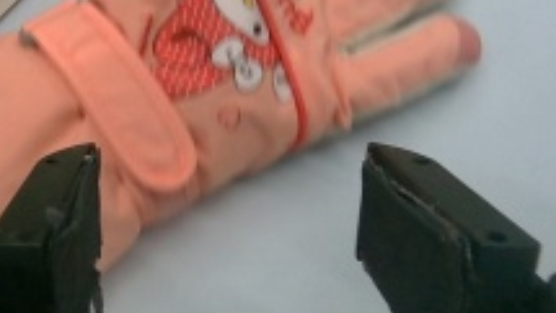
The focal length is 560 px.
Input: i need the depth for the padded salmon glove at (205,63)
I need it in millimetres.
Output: approximately 172 millimetres
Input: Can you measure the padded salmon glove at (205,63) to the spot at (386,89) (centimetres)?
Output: approximately 6.3 centimetres
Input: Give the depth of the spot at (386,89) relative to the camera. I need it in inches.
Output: approximately 7.7 inches
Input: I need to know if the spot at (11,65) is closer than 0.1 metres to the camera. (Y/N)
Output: N
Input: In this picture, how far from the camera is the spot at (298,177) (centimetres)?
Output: approximately 20.2 centimetres
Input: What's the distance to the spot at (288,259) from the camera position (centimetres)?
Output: approximately 18.8 centimetres
